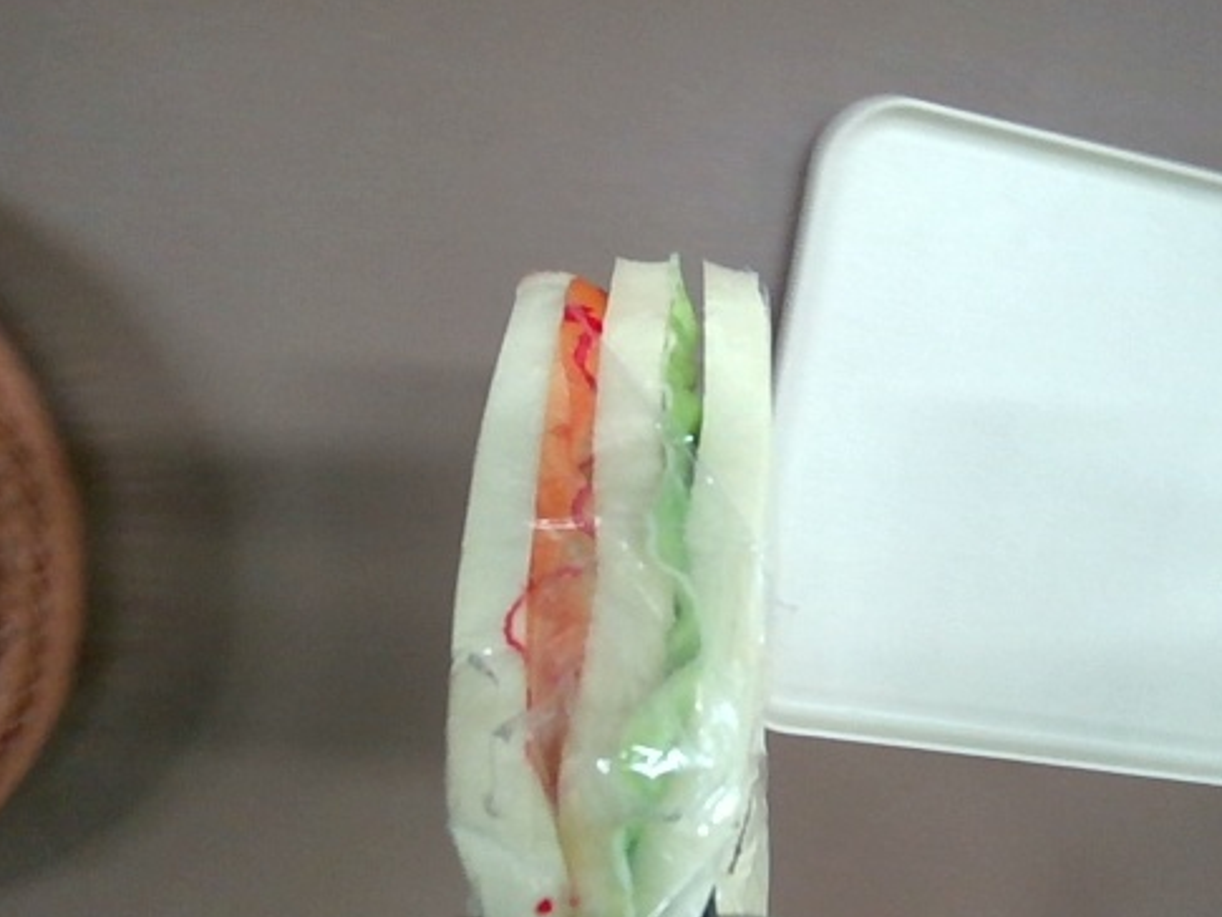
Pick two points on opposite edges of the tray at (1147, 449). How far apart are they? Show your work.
Physical size ~ 27.2 cm
Opposite edges: (1123, 771), (1197, 169)
Size in the image = sqrt((1197 - 1123)**2 + (771 - 169)**2) = 607 px
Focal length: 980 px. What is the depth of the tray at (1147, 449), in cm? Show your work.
Depth = focal length * physical size / size in the image = 980 * 27.2 / 607 = 43.9 cm
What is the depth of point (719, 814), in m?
0.13
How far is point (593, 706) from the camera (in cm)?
13.3
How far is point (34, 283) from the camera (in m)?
0.36
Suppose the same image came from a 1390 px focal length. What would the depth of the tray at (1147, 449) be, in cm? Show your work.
Depth = focal length * physical size / size in the image = 1390 * 27.2 / 607 = 62.3 cm
